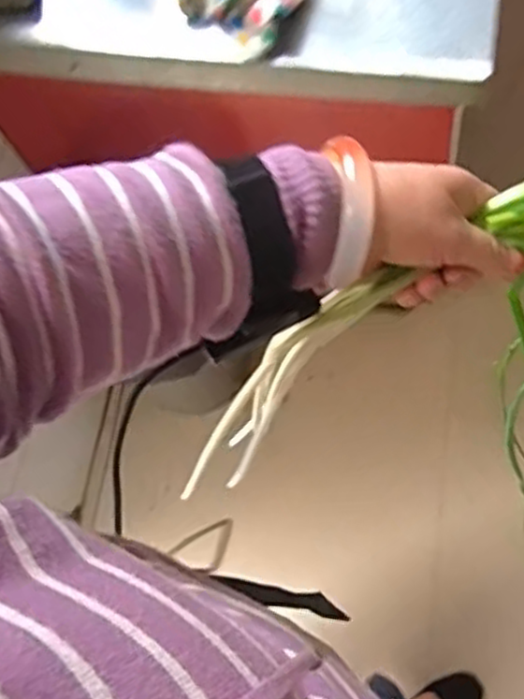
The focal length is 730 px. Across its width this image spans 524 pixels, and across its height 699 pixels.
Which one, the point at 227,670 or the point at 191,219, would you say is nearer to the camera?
the point at 227,670

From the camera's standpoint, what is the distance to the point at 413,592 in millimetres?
1359

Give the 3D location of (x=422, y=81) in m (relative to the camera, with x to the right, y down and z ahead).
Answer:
(0.149, -0.239, 0.643)

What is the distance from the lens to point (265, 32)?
2.173ft

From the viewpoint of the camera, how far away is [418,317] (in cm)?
127.3

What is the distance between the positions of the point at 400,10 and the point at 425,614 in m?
1.109

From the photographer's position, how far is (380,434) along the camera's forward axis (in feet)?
4.416

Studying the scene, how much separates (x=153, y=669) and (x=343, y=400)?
1.156 m

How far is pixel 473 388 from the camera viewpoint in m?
1.284

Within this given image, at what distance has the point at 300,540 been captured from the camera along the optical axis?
139.6cm

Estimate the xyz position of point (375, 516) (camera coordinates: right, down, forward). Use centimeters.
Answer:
(22.8, 31.9, 136.9)

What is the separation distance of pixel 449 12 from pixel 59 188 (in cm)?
47.3

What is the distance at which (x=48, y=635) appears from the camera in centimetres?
19.6

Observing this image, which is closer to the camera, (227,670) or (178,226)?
(227,670)

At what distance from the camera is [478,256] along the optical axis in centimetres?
37.8

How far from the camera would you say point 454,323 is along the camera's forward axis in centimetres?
126.1

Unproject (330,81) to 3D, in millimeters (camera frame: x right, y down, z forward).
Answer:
(69, -240, 663)

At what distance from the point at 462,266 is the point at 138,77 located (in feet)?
1.511

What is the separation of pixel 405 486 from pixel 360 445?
11.5 cm
